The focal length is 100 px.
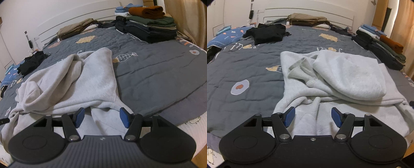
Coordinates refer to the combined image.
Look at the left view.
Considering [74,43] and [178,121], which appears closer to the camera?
[178,121]

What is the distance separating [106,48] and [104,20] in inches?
58.57

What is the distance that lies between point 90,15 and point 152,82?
173.3 cm

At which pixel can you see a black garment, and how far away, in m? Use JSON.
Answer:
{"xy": [31, 63], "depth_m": 0.652}

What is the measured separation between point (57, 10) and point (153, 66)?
193.3cm

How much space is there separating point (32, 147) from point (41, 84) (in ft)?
0.98

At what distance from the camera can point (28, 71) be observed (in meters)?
0.63

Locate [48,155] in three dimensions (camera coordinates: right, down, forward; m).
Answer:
(-0.030, 0.038, 0.036)

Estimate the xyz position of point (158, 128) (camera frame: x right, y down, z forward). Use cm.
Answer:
(4.3, 3.2, 6.1)

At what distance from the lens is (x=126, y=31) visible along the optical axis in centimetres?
66.9

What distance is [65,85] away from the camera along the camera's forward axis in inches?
11.08

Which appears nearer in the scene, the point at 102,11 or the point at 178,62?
the point at 178,62

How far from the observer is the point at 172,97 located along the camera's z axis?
0.20 m

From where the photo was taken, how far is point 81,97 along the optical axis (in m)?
0.22

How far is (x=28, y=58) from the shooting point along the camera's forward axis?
742 mm

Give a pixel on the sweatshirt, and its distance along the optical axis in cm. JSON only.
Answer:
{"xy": [80, 82], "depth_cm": 29.1}

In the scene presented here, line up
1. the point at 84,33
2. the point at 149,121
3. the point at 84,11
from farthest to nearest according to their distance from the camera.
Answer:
the point at 84,11 → the point at 84,33 → the point at 149,121

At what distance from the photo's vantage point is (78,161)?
0.122ft

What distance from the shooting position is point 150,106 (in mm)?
211
